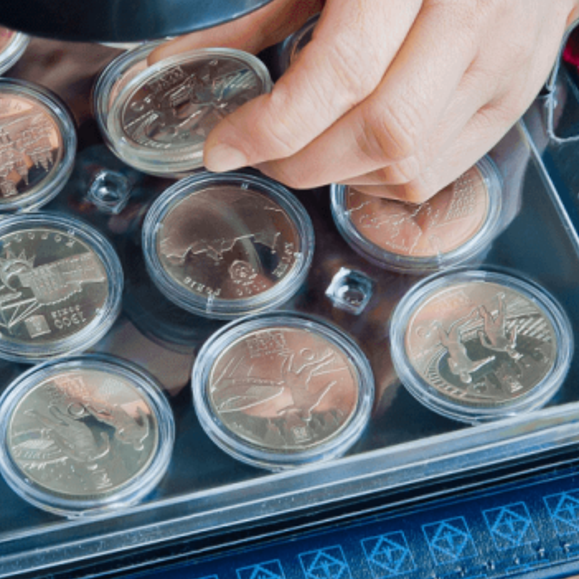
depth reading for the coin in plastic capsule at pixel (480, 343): 44cm
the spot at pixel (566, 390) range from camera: 44cm
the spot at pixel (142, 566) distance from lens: 43cm
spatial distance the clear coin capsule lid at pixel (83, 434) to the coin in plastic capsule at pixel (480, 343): 9cm
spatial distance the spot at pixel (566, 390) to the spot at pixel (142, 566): 10cm
